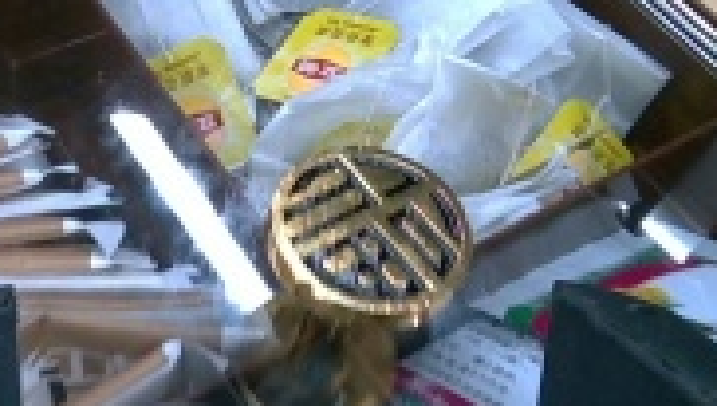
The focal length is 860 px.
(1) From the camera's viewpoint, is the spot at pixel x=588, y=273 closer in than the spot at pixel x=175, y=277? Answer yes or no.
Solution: no
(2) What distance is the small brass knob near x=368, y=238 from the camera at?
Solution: approx. 13.9 centimeters
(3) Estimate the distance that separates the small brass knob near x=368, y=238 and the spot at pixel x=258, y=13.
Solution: approx. 10.4 centimeters
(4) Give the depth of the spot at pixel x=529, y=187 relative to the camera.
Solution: approx. 19.5 centimeters
